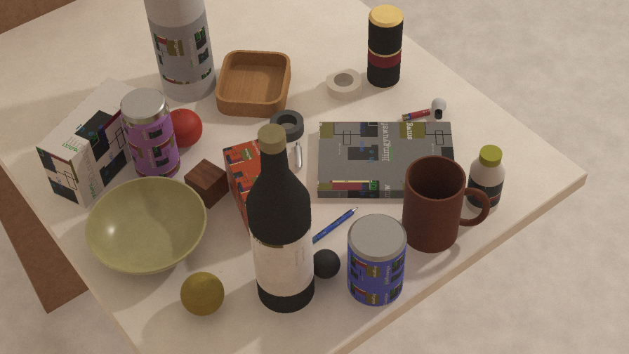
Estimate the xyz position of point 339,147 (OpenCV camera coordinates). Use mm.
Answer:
(37, -44, 1294)

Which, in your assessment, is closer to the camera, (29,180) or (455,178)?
(455,178)

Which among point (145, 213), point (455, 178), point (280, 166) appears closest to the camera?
point (280, 166)

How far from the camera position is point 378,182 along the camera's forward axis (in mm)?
1248

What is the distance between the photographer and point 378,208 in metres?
1.239

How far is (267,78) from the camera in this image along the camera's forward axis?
1.419 metres

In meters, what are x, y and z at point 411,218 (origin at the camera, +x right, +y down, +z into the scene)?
(0.129, 0.055, 1.151)

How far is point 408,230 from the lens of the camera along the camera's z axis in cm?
117.5

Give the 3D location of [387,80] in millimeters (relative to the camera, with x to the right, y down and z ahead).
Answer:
(117, -154, 1382)

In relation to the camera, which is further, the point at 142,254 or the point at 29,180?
the point at 29,180

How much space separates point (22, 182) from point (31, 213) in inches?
22.24

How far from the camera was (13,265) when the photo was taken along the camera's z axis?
7.074 feet

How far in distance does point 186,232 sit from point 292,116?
0.854ft

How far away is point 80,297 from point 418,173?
47.20 inches

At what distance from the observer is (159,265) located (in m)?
1.176

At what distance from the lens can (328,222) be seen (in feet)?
4.020

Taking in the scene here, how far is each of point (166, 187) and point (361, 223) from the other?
31.2 cm

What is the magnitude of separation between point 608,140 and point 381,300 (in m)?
1.473

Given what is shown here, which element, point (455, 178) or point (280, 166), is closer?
point (280, 166)

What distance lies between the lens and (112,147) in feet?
4.120

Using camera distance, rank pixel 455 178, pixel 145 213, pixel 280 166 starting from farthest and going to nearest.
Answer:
pixel 145 213 → pixel 455 178 → pixel 280 166

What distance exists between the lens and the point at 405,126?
132.0 cm

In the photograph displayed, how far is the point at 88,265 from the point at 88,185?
12.0 cm
